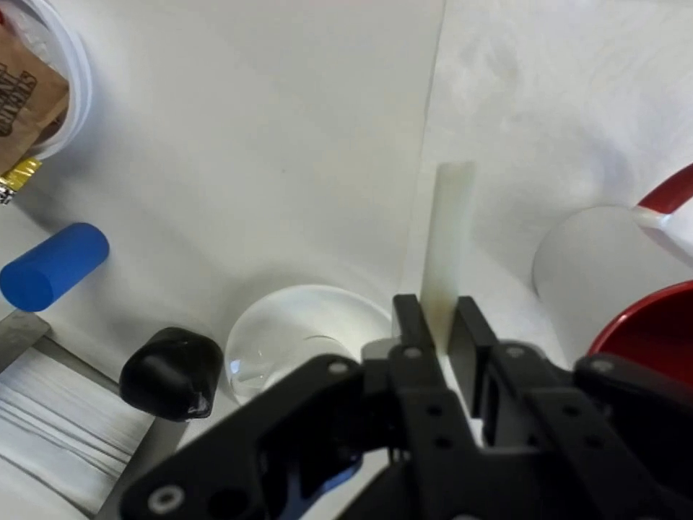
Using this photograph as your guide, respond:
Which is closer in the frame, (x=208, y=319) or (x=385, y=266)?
(x=385, y=266)

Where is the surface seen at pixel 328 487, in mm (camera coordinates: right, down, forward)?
(-4, 51, 118)

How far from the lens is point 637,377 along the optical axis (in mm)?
116

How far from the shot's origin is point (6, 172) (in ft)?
0.940

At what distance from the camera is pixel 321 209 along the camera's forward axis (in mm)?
312

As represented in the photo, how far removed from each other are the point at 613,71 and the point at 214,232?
0.775 ft

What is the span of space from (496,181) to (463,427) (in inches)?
8.82

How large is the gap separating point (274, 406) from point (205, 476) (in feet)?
0.072

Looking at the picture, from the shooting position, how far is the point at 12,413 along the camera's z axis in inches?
12.46

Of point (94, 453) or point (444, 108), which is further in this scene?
point (94, 453)

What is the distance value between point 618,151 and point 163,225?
0.863 ft

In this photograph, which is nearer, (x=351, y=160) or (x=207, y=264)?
(x=351, y=160)

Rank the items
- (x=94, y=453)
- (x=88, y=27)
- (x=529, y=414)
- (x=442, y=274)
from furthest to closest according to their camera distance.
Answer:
1. (x=94, y=453)
2. (x=88, y=27)
3. (x=442, y=274)
4. (x=529, y=414)

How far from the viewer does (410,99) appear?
28.3 cm

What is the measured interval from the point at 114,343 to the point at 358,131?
224mm

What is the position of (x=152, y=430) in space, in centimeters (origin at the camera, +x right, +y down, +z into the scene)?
(-13.2, 11.6, 35.7)

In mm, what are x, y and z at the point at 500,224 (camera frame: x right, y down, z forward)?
(89, -21, 306)

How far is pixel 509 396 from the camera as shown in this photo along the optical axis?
112mm

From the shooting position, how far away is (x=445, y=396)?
0.103 meters

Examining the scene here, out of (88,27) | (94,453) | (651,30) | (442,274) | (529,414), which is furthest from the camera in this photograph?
(94,453)

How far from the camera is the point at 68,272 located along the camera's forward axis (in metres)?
0.292

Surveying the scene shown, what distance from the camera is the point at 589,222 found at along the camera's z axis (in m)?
0.279

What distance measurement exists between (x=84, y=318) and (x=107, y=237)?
0.215 feet
